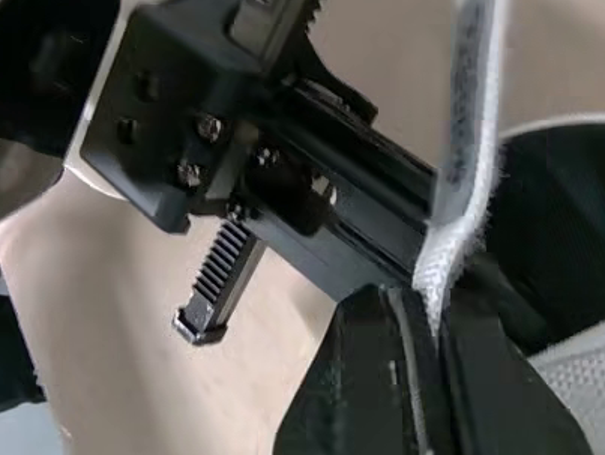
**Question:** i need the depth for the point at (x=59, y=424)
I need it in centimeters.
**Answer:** The camera is 25.9 cm from the point at (x=59, y=424).

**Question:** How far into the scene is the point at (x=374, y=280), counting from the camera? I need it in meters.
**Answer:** Estimated at 0.118 m.

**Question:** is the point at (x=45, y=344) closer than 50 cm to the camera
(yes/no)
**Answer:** yes

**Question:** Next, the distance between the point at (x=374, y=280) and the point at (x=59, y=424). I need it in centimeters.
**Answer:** Around 19.9 cm, point to point.

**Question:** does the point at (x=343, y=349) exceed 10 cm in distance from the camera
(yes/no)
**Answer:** no

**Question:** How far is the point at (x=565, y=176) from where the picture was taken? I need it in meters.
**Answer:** The depth is 0.102 m.

